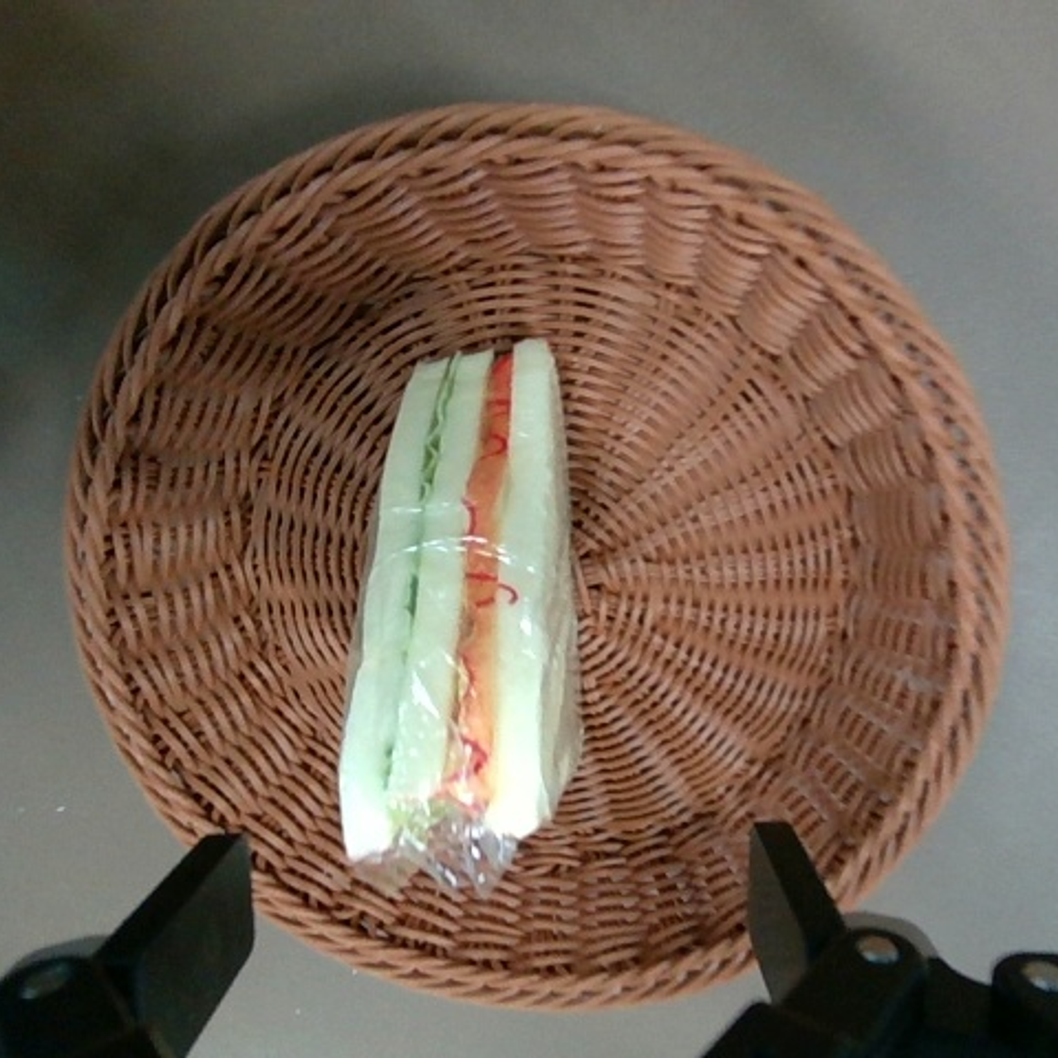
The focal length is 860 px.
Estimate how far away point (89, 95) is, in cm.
28.2
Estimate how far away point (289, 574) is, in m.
0.310
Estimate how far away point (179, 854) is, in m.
0.355
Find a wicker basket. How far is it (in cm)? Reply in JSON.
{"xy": [799, 554], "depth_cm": 29.8}
